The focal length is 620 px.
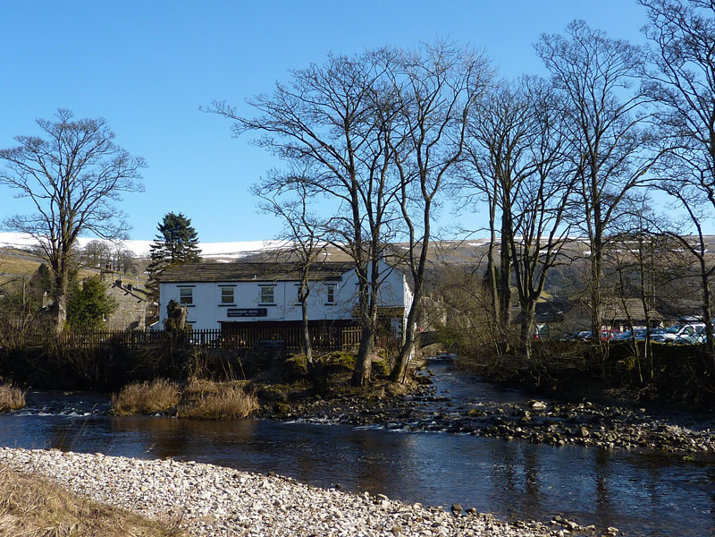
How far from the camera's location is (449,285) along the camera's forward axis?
43969 millimetres

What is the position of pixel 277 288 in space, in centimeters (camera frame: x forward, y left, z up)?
(4522, 583, -147)

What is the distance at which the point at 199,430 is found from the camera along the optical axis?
66.6ft

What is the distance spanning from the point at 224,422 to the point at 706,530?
15.8 m

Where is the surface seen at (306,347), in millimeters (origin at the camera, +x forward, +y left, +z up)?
(31328, 2594, -3993)

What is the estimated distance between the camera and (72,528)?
22.4 ft

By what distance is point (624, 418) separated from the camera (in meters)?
20.8

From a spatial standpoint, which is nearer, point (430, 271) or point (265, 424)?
point (265, 424)

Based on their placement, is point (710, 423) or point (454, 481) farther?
point (710, 423)

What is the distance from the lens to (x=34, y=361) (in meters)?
33.8

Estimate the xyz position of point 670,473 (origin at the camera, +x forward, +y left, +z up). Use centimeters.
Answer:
(1374, -694, -454)

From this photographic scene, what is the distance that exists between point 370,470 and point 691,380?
1330 centimetres

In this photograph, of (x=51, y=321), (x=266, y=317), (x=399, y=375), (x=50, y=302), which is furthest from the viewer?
(x=50, y=302)

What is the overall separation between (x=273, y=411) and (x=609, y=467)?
44.0 ft

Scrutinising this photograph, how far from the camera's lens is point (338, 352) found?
30547mm

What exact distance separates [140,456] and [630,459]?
40.0 feet

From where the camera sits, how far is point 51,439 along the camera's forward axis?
59.3 ft

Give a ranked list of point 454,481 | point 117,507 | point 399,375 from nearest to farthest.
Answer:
point 117,507 < point 454,481 < point 399,375

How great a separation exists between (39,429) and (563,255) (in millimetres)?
21629

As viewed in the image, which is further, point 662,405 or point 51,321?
point 51,321

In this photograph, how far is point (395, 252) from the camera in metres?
27.8

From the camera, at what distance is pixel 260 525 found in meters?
9.15

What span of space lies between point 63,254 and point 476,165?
25.5 m
